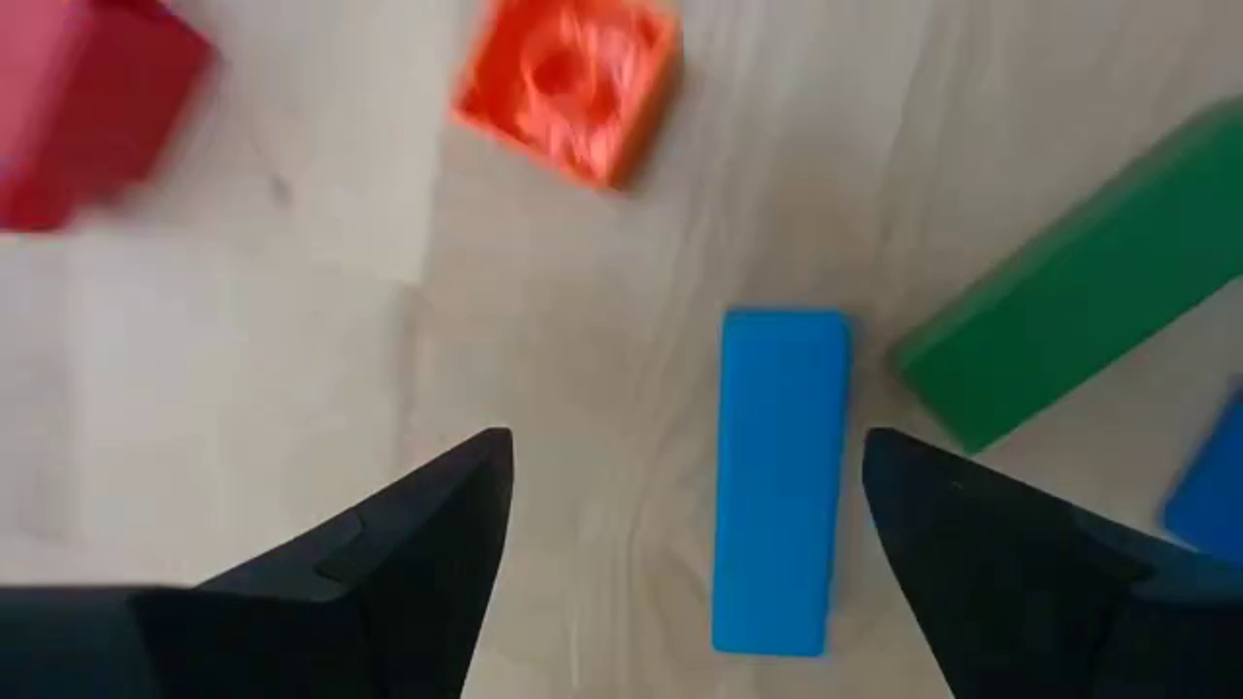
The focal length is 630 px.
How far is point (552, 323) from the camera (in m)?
0.144
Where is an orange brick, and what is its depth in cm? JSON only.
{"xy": [566, 78], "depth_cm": 11.2}
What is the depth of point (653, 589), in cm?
15.5
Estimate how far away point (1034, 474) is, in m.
0.137
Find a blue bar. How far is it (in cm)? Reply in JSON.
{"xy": [781, 476], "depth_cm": 12.6}
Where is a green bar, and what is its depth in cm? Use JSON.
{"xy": [1069, 292], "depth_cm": 11.5}
